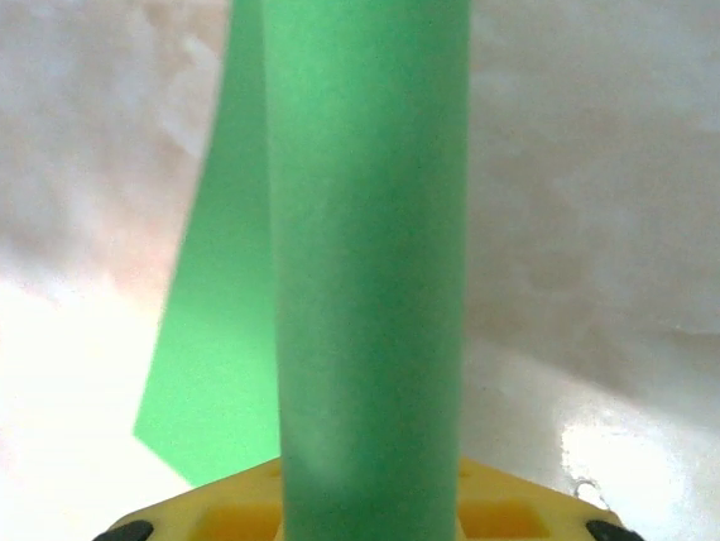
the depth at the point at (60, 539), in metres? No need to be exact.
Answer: Estimated at 0.23m.
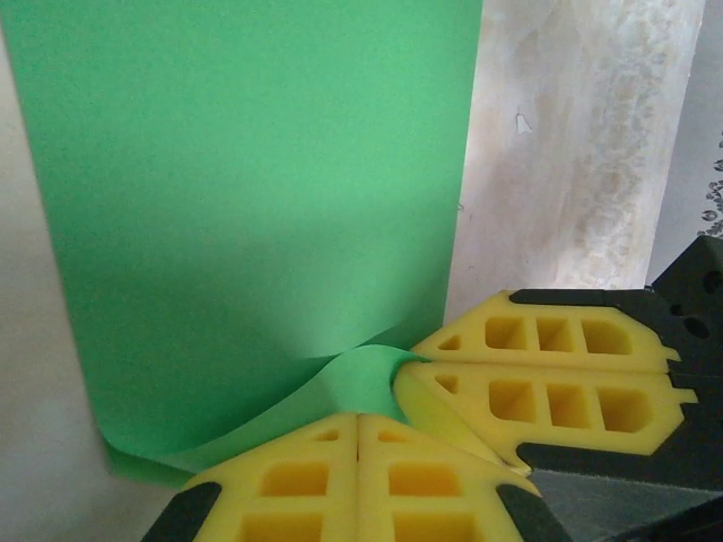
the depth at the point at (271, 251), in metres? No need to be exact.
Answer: Estimated at 0.08m.
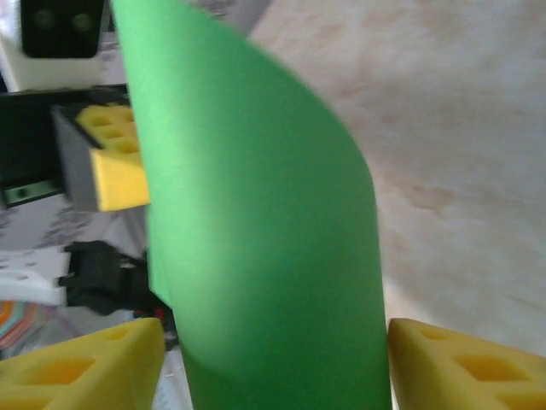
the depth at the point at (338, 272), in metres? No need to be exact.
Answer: Estimated at 0.07m.
